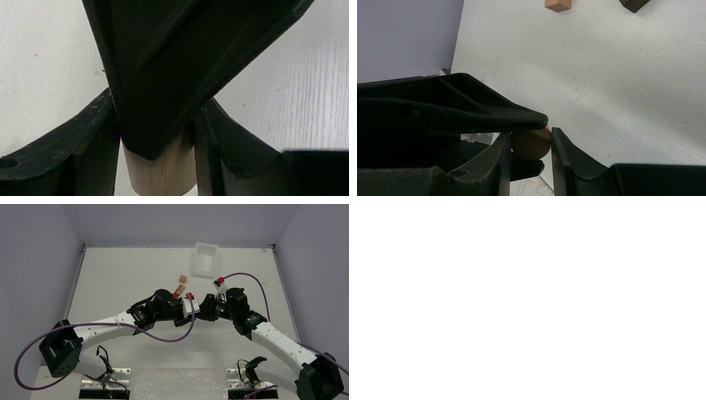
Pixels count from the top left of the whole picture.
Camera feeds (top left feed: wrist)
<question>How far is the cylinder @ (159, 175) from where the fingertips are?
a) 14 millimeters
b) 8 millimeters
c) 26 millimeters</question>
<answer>c</answer>
